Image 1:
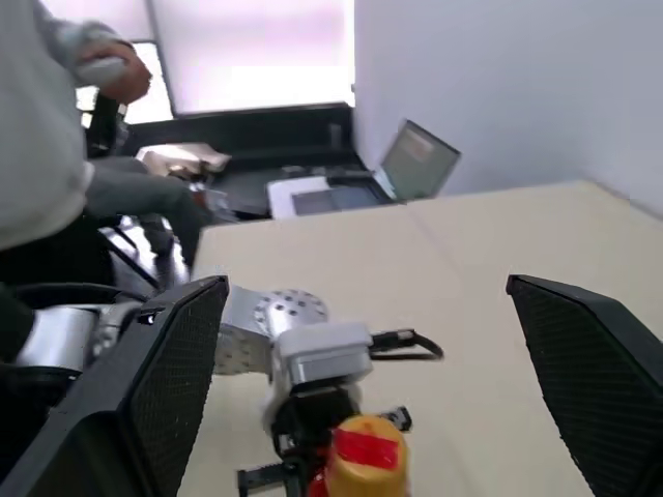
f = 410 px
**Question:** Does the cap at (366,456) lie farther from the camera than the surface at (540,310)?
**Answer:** Yes.

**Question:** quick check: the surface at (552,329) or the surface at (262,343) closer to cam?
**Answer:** surface at (552,329)

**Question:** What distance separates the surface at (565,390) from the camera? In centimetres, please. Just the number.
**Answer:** 8.0

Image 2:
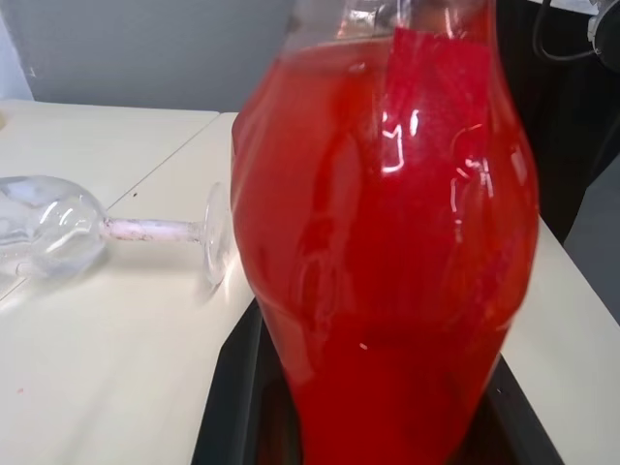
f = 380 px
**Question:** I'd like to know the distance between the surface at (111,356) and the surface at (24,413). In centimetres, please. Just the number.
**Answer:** 4.4

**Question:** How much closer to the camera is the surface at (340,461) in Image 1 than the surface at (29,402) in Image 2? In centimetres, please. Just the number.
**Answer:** 3.4

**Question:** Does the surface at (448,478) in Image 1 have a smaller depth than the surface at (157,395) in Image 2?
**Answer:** No.

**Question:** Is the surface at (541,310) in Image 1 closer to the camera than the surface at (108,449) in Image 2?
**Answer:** Yes.

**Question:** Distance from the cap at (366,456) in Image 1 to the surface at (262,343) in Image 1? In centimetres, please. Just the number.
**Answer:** 14.1

